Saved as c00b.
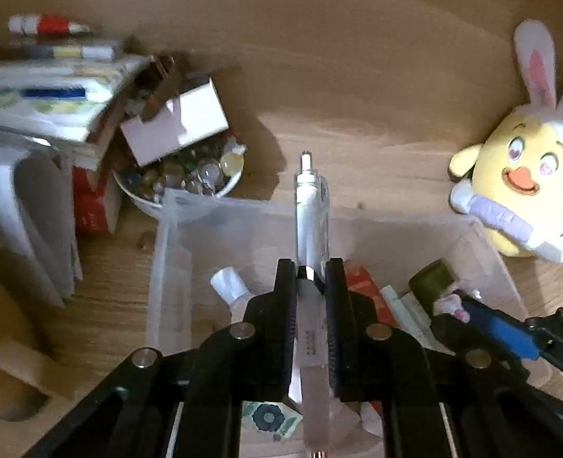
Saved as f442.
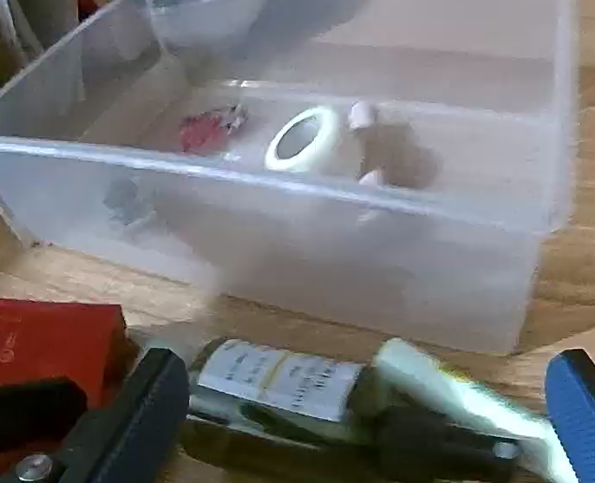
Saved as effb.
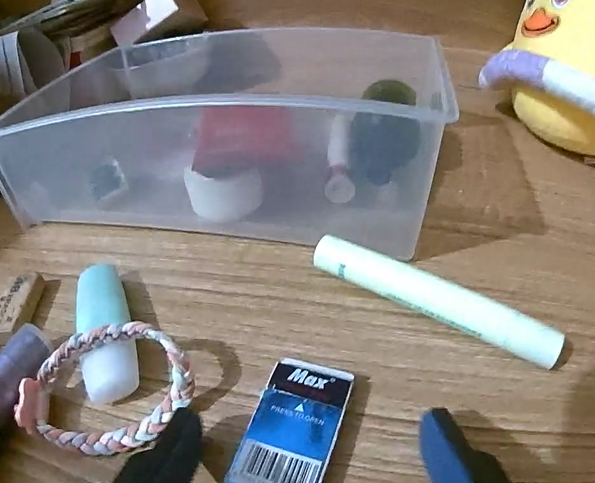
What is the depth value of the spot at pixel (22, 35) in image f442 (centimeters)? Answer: 31.5 centimeters.
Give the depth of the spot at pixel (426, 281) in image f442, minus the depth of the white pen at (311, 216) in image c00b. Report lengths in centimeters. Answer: 2.6 centimeters.
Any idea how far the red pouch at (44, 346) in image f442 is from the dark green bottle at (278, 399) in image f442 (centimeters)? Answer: 9.4 centimeters.
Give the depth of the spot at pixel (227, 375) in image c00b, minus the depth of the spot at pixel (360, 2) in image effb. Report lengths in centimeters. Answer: -27.6 centimeters.
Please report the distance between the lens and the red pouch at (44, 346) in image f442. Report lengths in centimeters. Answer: 17.6 centimeters.
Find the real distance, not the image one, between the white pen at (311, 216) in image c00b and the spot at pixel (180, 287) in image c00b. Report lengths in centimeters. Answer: 12.7 centimeters.
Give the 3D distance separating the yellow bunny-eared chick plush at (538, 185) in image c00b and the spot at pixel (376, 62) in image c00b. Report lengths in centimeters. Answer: 21.5 centimeters.
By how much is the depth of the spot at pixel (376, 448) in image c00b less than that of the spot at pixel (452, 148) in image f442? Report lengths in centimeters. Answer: 7.1 centimeters.
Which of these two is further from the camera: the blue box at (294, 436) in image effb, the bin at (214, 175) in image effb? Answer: The bin.
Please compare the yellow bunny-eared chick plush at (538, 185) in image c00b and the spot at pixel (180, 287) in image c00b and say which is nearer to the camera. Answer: The spot at pixel (180, 287) in image c00b.
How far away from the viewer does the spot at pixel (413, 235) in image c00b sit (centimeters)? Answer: 25.4 centimeters.
